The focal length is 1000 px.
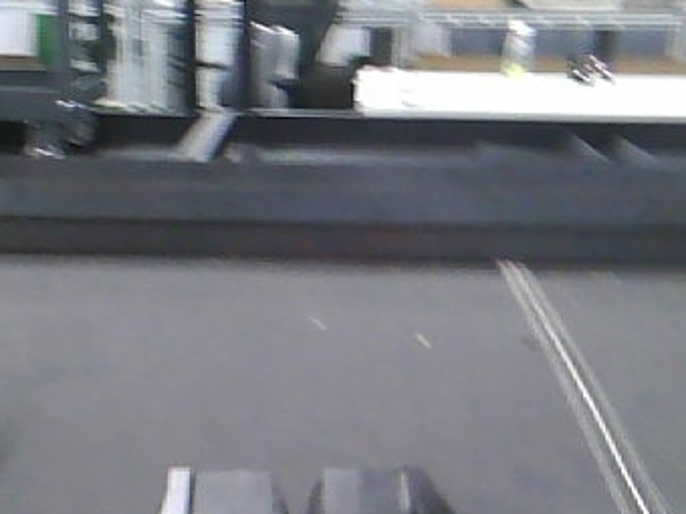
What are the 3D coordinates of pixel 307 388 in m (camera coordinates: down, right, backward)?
(0.098, -0.026, -0.739)

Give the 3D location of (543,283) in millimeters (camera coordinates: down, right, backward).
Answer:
(25, 192, -969)

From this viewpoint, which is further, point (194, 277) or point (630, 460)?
point (194, 277)

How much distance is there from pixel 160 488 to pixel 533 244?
0.547 meters

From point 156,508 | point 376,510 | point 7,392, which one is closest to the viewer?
point 376,510

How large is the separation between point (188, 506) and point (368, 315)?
778 millimetres

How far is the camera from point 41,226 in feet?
3.296

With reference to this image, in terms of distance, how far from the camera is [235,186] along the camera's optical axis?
100.2cm

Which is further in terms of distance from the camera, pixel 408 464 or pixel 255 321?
pixel 255 321

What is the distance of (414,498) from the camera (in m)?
0.108

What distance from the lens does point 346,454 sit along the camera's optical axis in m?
0.648

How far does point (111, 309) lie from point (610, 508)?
18.47 inches

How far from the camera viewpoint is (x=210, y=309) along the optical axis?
0.885m

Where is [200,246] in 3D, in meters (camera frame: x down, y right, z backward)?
(-0.010, -0.146, -1.020)

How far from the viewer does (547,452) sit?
660mm

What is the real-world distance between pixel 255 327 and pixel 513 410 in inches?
9.51

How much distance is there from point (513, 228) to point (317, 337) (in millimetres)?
287

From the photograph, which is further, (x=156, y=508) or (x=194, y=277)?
(x=194, y=277)

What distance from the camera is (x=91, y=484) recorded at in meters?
0.601

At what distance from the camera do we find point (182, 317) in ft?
2.831

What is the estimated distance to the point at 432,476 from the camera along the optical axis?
2.049ft

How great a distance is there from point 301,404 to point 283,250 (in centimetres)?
33.1

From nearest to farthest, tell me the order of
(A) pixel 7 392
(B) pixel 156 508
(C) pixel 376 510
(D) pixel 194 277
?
(C) pixel 376 510
(B) pixel 156 508
(A) pixel 7 392
(D) pixel 194 277
